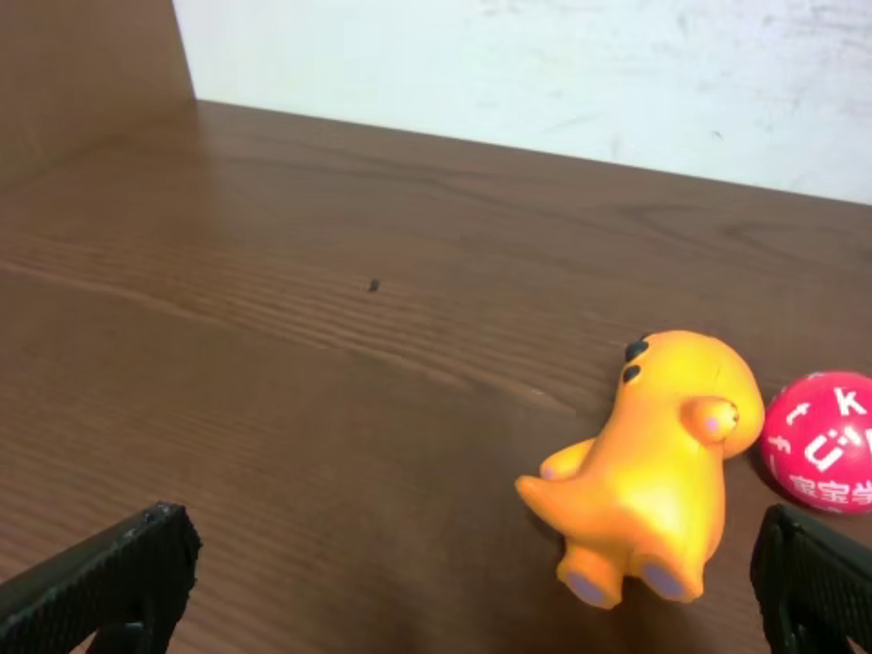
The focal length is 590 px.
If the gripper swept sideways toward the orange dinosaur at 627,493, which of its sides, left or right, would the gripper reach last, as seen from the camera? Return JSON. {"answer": "right"}
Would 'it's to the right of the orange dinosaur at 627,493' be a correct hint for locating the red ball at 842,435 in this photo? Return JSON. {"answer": "yes"}
